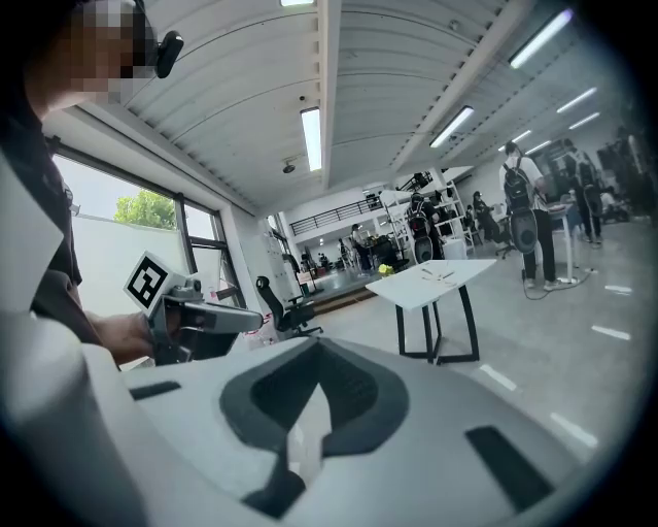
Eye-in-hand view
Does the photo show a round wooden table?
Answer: no
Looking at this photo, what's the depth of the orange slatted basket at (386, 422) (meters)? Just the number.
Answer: not in this picture
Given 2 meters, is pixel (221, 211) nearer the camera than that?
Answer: no
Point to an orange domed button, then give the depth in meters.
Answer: orange domed button not visible
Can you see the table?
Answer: yes
